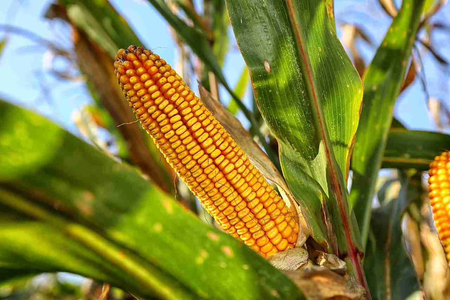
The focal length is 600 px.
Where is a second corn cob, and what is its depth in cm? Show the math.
Position in the image: (204, 153)
Edge pixels: (120, 51), (285, 249)
Apparent span = √((285 - 120)² + (249 - 51)²) = 258 px
Physical span ≈ 18.0 cm
Distance = focal length · physical span / apparent span = 600 · 18.0 / 258 = 41.9 cm
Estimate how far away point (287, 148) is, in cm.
42.3
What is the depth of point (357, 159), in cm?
49.5
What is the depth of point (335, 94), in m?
0.436
